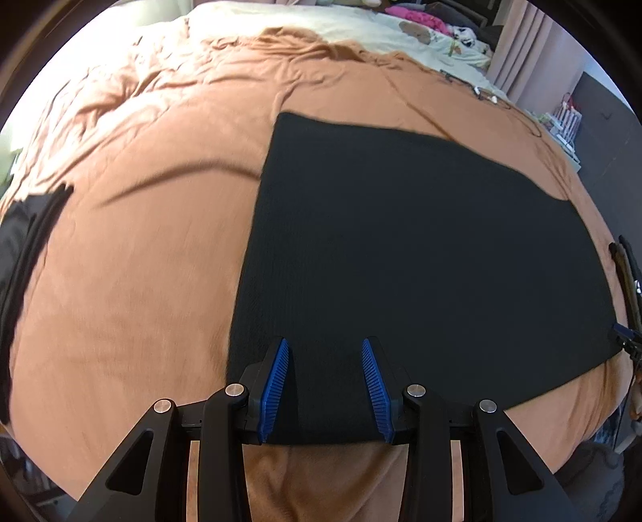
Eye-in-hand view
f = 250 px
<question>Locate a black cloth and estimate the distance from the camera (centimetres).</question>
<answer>column 421, row 248, 17.7 cm</answer>
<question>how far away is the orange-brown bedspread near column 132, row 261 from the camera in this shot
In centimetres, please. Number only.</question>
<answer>14.9</answer>
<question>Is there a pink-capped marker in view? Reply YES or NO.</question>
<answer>NO</answer>
